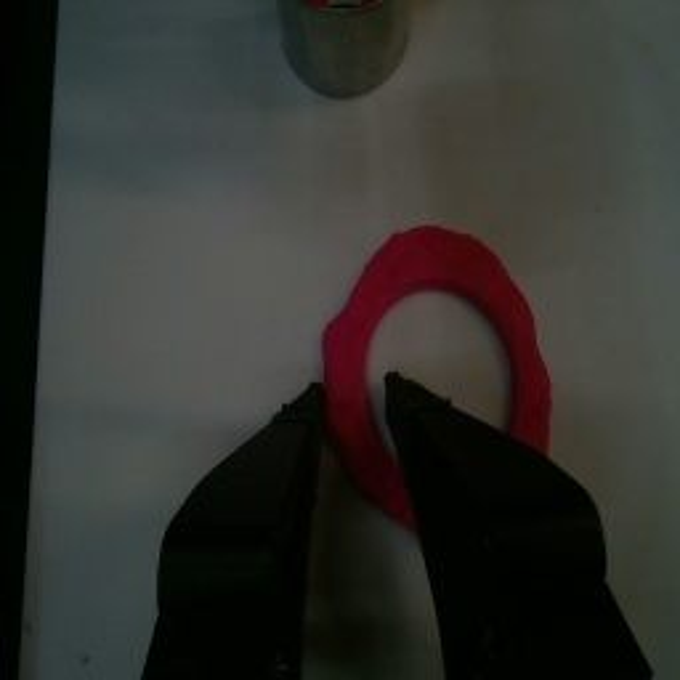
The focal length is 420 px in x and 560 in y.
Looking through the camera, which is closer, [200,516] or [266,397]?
[200,516]

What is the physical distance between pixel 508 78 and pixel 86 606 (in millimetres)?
207

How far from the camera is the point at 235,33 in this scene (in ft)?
0.534

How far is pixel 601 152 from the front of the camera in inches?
6.16

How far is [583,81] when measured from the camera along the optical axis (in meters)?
0.161

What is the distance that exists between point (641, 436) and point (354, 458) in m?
0.099

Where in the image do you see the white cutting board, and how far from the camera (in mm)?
[187,240], 150 mm

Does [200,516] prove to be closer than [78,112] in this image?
Yes

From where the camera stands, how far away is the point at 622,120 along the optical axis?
158 millimetres

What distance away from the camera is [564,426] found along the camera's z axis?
0.465 feet

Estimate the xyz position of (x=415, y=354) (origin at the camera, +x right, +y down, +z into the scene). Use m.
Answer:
(0.026, 0.003, 0.145)

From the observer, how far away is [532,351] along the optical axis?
14.1cm

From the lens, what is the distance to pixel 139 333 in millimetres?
145

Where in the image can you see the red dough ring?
(529, 359)

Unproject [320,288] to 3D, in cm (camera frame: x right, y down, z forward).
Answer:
(-0.7, -1.4, 14.7)

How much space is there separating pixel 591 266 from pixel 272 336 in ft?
0.382

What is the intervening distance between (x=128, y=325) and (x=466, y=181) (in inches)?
5.05

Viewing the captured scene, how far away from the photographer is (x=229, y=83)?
160 mm
